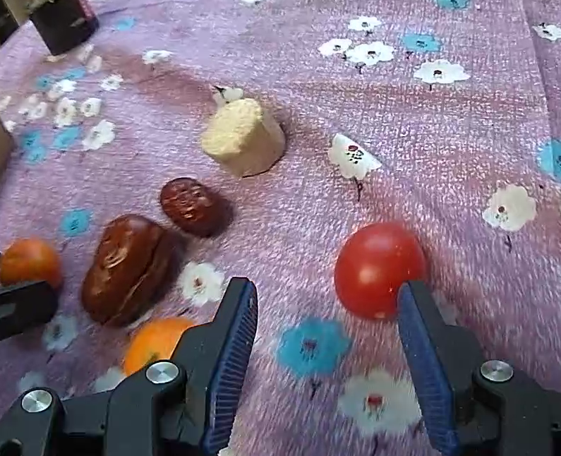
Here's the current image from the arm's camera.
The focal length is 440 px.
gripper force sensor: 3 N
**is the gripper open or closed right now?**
it's open

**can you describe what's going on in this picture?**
a black gripper is reaching over a purple cloth printed with white and blue flowers. a few small food-like items are spread out on it, including a shiny red round one, some brown wrinkled ones, a pale chunky piece and some orange ones.

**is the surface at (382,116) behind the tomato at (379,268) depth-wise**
yes

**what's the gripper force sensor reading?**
the gripper force sensor reads 3 N.

